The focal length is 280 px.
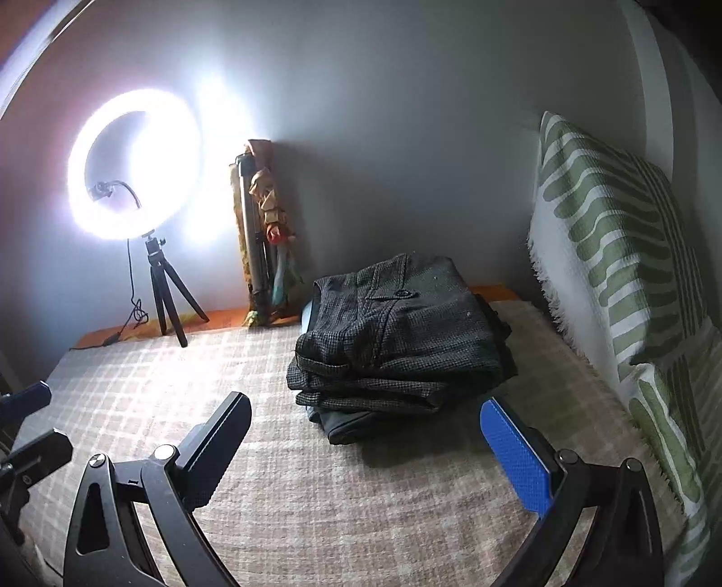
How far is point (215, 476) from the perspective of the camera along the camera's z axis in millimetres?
70

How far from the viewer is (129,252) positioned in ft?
1.368

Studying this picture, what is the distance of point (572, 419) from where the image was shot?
0.270 metres

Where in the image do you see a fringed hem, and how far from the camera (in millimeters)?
(553, 302), 435 millimeters

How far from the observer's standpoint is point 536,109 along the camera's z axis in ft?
1.253

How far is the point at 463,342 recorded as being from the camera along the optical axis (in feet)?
0.873

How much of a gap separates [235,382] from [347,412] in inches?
7.67

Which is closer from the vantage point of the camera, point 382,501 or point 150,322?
point 382,501

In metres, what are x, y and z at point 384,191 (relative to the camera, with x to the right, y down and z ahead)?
(0.036, -0.214, 0.462)

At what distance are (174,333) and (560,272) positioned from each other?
0.752 metres

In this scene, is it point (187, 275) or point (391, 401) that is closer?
point (391, 401)

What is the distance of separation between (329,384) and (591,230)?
49.2 cm

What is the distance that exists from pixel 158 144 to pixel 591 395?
0.818 m

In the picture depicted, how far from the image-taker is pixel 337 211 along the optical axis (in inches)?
18.60

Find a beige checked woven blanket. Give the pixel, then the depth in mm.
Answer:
(361,506), 220 mm

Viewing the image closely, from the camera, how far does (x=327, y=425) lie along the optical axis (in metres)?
0.263

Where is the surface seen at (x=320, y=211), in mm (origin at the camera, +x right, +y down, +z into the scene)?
(-77, -178, 469)

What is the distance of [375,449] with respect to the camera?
0.906ft
